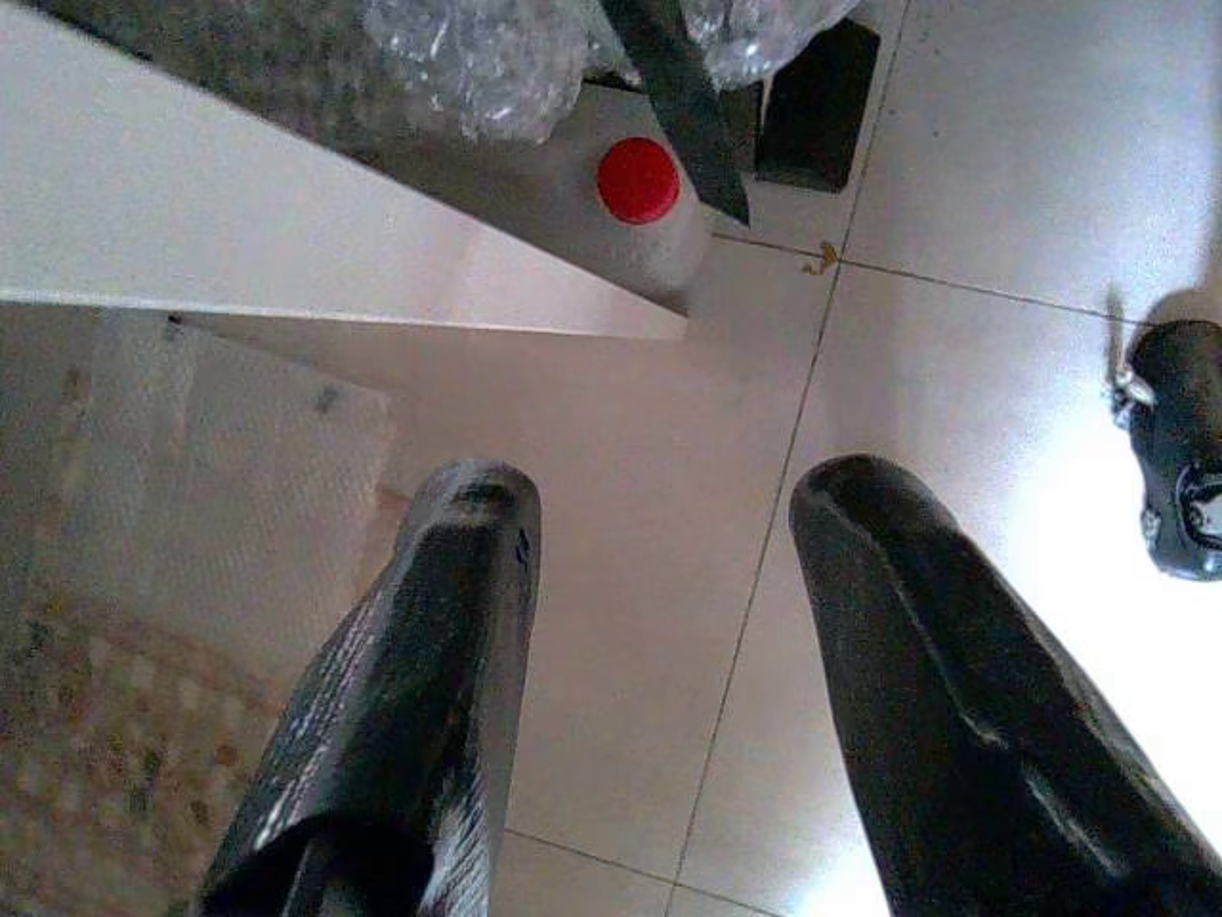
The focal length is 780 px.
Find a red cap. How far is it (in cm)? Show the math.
Position in the image: (640, 182)
Edge pixels: (638, 136), (638, 224)
Size in pixels = 224 - 136 = 88 px
Physical size ~ 4.3 cm
Depth = focal length * physical size / size in pixels = 780 * 4.3 / 88 = 38.1 cm
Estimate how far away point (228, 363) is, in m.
0.75
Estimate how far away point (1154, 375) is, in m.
0.58
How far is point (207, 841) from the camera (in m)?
0.83
